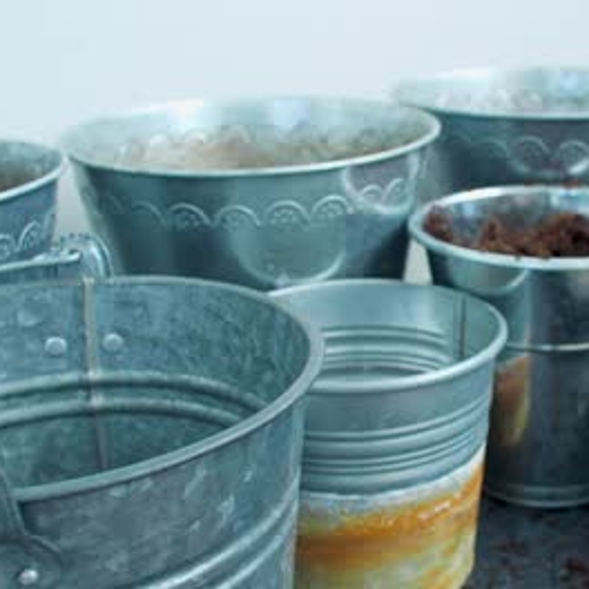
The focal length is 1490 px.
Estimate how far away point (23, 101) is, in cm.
76.1
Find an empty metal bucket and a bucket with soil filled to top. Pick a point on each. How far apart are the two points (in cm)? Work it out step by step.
Empty metal bucket: pixel (255, 188), depth ≈ 63.7 cm
Bucket with soil filled to top: pixel (558, 324), depth ≈ 68.2 cm
Difference across the image ≈ 14.6 cm
Depth difference = 68.2 − 63.7 = 4.5 cm
Total distance = √(difference across the image² + depth difference²) = √(14.6² + 4.5²) = 15.3 cm
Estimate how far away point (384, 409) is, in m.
0.601
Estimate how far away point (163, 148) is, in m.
0.729
